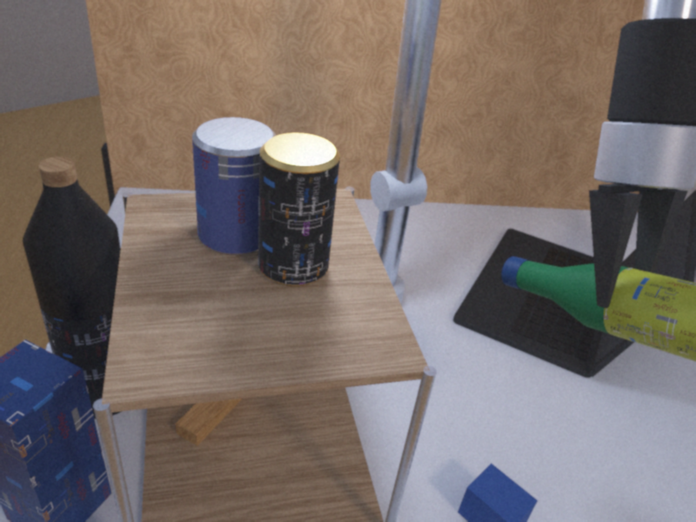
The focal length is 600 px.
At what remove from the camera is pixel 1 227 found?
2.421 metres

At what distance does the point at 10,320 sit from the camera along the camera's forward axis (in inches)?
79.18

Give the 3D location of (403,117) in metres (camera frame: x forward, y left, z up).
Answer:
(0.743, -0.069, 0.178)

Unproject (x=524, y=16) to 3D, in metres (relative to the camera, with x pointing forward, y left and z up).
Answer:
(0.985, -0.291, 0.403)

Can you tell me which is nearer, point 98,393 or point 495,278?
point 98,393

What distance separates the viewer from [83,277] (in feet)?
1.913

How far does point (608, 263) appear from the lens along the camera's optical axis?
0.481 m

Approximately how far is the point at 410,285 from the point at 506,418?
0.277m

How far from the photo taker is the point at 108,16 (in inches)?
36.89

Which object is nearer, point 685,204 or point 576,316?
point 576,316

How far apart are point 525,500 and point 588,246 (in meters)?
0.629

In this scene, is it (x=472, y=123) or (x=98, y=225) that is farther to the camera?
(x=472, y=123)

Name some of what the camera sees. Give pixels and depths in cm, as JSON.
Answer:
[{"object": "box", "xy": [48, 439], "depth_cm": 50.7}, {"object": "bottle", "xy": [74, 271], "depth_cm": 57.5}, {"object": "can", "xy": [228, 183], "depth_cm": 51.5}]

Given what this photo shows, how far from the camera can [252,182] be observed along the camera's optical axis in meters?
0.521

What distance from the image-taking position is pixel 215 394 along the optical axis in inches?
17.03

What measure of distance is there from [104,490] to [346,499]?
25.1cm

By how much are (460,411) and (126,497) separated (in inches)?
17.06

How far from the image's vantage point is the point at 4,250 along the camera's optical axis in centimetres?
230.8
